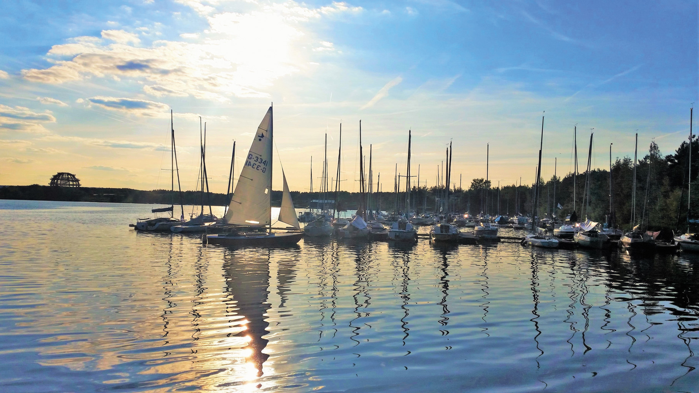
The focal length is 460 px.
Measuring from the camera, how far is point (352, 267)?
103 feet

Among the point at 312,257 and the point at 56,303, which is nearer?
the point at 56,303

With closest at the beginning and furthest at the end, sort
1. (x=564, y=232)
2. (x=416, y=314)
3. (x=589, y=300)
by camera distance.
(x=416, y=314) < (x=589, y=300) < (x=564, y=232)

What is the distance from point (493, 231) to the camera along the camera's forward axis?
2378 inches

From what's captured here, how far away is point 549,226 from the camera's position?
78375 mm

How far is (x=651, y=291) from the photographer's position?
79.9 ft

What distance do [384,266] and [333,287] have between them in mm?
10402

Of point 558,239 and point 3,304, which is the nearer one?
point 3,304

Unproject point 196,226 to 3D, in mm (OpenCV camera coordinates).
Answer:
(-21637, 4284, 64625)

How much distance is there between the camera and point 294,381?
9.89 meters

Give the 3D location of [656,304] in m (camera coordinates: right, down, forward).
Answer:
(13.78, 4.87, 20.58)

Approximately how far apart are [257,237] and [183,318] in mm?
26884

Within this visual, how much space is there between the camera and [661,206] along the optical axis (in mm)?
66062

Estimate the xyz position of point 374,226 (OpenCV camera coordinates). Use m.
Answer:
(3.55, 4.14, 64.06)

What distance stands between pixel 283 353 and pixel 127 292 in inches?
463

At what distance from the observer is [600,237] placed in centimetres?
4969

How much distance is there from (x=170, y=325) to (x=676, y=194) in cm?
6925

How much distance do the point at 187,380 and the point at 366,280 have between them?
53.8 feet

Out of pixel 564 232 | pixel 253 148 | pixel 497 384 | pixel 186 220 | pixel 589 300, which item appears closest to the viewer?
pixel 497 384

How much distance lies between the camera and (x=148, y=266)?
2966 cm

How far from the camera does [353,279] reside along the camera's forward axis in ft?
85.7

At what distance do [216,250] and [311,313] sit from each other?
27.1 m
